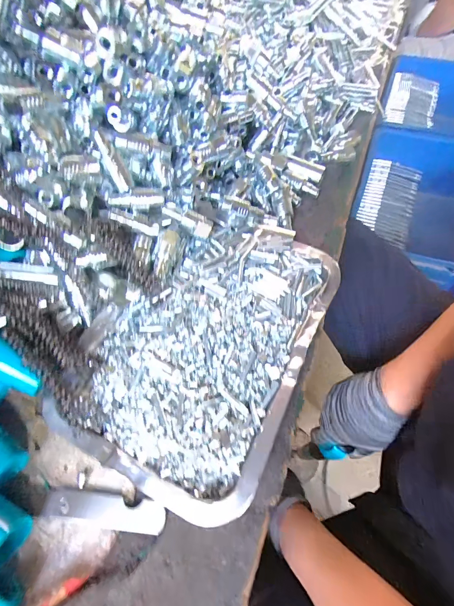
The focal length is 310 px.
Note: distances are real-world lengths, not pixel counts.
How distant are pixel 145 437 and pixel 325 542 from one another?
235mm

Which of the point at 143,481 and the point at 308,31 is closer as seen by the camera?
the point at 143,481

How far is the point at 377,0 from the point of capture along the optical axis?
0.642 meters

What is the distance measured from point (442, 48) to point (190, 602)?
4.366 feet

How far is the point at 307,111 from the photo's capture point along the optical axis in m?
0.404

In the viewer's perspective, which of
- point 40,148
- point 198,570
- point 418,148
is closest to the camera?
point 198,570

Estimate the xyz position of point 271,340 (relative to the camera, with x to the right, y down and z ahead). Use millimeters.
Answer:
(38, 32, 264)

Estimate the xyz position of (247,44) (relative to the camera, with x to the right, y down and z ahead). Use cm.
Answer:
(2.6, -32.9, 39.2)

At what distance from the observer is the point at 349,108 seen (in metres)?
0.460

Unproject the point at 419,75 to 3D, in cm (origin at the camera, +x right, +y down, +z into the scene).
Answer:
(56.4, -66.5, 90.3)

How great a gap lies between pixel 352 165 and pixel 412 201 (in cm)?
46.1

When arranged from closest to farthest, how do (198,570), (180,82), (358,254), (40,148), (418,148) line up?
(198,570), (40,148), (180,82), (358,254), (418,148)

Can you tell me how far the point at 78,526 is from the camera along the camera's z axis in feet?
0.741

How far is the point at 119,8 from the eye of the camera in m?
0.320

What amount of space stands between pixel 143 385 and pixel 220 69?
1.104 ft

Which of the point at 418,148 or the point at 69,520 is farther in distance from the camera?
the point at 418,148

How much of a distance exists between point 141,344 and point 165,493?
11.4 centimetres

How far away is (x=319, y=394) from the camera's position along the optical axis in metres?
0.791

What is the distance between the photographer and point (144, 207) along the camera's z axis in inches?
11.88

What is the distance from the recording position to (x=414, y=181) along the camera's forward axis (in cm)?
78.0

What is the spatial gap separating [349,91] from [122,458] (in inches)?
21.55

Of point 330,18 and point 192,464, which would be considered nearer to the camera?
point 192,464

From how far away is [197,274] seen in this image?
0.295 metres
